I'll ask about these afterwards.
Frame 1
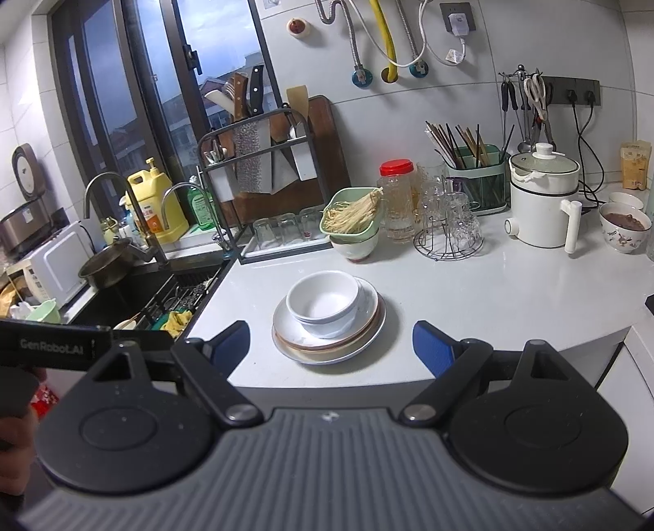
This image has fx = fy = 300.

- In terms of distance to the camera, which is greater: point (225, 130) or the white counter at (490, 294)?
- point (225, 130)
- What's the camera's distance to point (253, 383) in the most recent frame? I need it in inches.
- 17.7 in
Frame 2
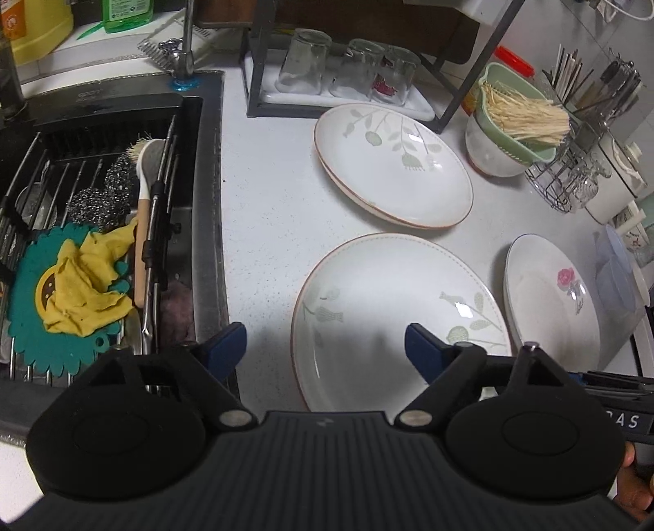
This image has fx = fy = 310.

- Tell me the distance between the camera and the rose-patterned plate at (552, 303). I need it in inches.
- 12.0 in
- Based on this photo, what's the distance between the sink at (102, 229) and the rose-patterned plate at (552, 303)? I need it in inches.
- 21.0 in
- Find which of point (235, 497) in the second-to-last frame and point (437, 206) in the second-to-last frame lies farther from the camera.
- point (437, 206) in the second-to-last frame
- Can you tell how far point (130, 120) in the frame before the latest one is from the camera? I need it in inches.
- 37.4 in
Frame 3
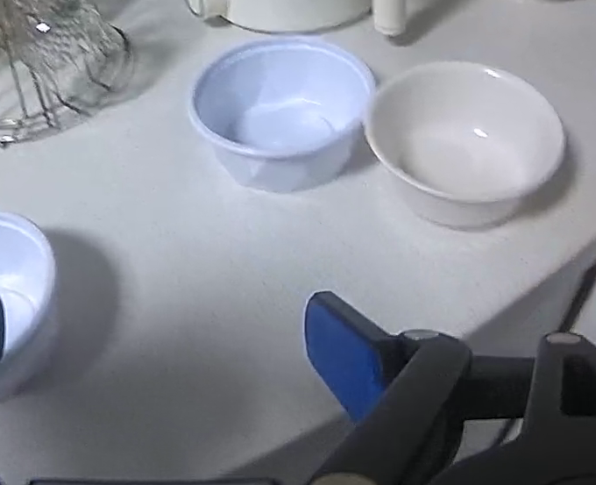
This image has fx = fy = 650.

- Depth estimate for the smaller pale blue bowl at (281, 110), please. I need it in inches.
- 17.8 in
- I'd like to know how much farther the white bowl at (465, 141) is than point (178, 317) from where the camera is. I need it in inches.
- 2.6 in
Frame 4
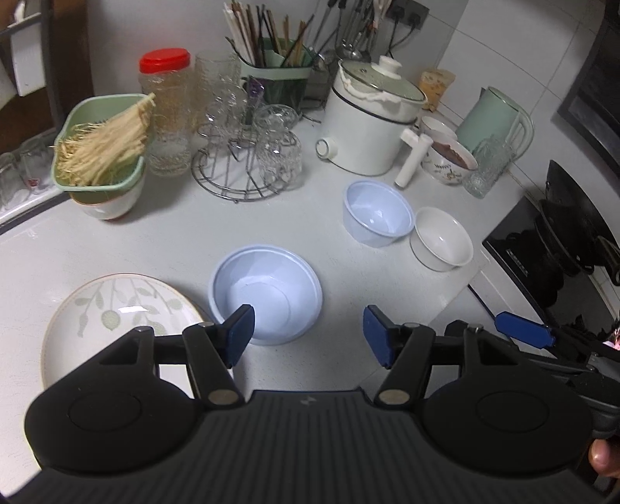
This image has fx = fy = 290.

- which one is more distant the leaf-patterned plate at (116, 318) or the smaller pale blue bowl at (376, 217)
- the smaller pale blue bowl
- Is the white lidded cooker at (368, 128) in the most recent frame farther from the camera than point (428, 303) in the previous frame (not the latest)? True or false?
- true
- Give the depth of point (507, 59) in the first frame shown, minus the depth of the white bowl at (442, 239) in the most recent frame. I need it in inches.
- 5.5 in
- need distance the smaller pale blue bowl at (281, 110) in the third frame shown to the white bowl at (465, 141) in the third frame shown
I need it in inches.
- 5.2 in
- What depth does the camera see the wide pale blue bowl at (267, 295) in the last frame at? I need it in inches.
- 13.4 in
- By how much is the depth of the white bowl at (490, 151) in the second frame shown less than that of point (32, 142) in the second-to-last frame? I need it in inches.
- 3.9 in
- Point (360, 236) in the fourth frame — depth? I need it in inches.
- 16.6 in
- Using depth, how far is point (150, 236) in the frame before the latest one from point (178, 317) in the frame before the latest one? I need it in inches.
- 2.5 in
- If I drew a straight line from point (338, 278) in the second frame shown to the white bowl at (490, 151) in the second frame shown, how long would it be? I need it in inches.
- 11.3 in
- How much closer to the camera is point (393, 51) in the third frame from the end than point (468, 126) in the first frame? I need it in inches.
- 15.0 in
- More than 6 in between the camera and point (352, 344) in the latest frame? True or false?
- true
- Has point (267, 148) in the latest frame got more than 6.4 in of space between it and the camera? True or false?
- true
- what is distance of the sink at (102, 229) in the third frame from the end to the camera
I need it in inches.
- 10.5 in
